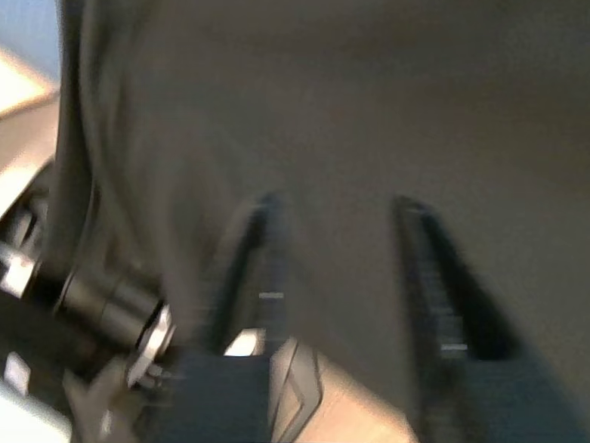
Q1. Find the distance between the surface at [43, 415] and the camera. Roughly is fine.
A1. ~13 in

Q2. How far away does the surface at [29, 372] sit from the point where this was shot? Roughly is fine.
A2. ~14 in

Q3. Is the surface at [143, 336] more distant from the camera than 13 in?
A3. yep

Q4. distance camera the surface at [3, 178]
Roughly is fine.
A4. ~24 in

